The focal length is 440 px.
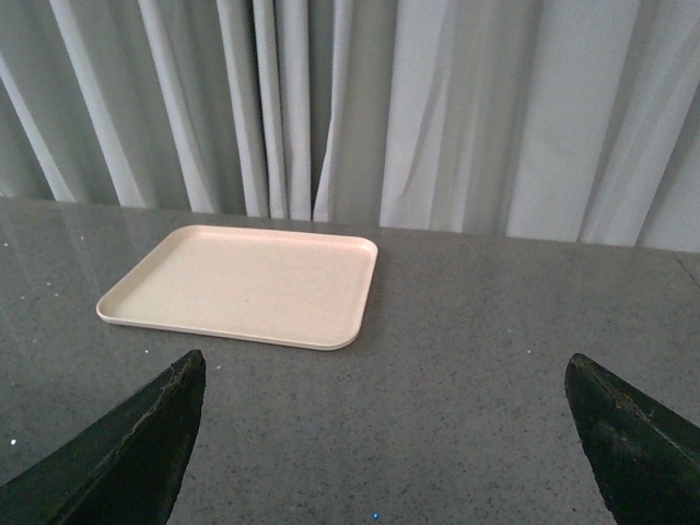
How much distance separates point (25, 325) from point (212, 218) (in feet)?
1.003

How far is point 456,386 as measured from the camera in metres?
0.407

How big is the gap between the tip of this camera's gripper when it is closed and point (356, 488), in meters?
0.267

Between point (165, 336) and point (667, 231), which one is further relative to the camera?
point (667, 231)

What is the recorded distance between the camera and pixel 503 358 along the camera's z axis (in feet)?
1.440

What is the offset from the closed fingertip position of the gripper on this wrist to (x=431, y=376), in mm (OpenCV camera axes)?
(70, 82, 317)

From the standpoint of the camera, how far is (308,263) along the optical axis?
590mm

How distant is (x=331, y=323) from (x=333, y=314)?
0.016m

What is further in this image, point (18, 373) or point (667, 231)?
point (667, 231)

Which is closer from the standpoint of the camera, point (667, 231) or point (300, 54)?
point (300, 54)

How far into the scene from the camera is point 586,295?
0.527 m

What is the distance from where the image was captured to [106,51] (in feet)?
2.030

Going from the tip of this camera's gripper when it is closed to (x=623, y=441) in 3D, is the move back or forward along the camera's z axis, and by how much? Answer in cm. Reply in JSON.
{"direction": "back", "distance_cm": 2.0}

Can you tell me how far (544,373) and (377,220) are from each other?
35.7cm

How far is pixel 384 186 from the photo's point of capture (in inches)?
25.27

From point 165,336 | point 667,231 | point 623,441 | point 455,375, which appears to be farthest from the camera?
point 667,231

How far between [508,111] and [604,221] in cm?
20.5

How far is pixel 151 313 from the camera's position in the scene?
499mm

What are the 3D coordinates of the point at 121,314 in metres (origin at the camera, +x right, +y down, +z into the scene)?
(-0.262, 0.054, 0.497)

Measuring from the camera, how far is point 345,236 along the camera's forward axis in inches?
24.57

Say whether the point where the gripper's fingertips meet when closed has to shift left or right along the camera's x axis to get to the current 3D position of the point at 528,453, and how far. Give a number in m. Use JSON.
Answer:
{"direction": "right", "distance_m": 0.136}

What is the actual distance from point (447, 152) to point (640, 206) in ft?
0.861

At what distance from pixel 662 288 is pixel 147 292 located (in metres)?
0.641

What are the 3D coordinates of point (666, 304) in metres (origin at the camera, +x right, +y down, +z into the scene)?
(0.375, 0.044, 0.511)

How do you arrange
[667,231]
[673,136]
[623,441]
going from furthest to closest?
[667,231] → [673,136] → [623,441]

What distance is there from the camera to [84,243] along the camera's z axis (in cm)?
64.2

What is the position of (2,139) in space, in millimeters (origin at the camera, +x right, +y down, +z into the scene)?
(-594, -219, 737)
